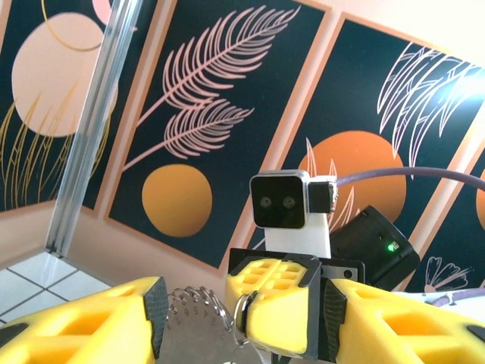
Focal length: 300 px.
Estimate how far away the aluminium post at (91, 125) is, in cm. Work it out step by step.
Physical span ≈ 5.4 cm
Endpoints: (80, 122), (103, 129)
Span in the image = √((103 - 80)² + (129 - 122)²) = 24 px
Depth = focal length · physical span / span in the image = 300 · 5.4 / 24 = 67.5 cm
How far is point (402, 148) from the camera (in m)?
0.608
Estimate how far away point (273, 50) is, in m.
0.624
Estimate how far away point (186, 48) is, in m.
0.656
